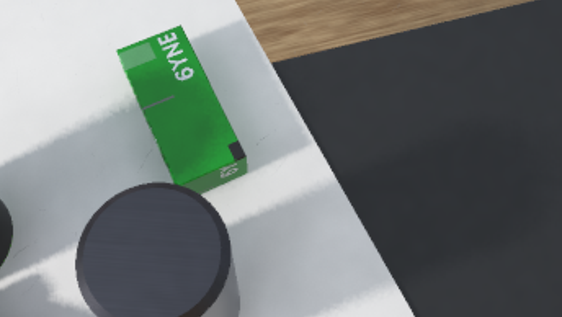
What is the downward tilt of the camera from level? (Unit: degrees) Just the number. 69
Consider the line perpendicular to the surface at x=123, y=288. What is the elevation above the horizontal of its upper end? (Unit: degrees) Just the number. 90
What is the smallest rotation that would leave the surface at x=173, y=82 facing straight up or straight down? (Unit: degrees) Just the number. 0
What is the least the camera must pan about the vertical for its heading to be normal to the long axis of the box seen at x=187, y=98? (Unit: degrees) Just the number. 64
